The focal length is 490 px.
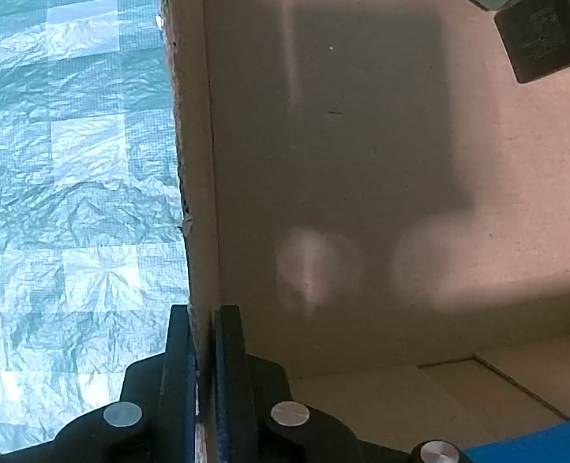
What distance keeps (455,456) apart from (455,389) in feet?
0.44

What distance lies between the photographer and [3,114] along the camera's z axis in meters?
0.19

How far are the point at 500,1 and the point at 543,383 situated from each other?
171mm

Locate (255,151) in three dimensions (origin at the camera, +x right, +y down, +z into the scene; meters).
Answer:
(-0.013, -0.035, 0.206)

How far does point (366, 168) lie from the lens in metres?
0.21

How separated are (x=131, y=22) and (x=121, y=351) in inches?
5.93

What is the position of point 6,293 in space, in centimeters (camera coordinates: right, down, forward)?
(-12.8, 3.1, 19.7)

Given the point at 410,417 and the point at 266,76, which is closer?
the point at 410,417

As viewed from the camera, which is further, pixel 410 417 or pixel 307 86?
pixel 307 86

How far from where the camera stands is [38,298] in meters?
0.20

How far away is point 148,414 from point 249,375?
0.02 m

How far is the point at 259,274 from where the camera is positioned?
0.21 meters

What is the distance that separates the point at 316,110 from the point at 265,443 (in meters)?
0.16

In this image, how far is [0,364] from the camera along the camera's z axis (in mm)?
199

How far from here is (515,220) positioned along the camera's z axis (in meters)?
0.23

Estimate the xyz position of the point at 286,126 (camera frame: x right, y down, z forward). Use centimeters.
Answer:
(0.1, -4.5, 20.8)

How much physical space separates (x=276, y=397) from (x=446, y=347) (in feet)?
0.52

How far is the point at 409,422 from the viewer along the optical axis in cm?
17.0

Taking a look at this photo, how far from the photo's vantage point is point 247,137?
20.5 centimetres

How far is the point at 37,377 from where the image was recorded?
0.20 meters

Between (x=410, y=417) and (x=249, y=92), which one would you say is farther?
(x=249, y=92)
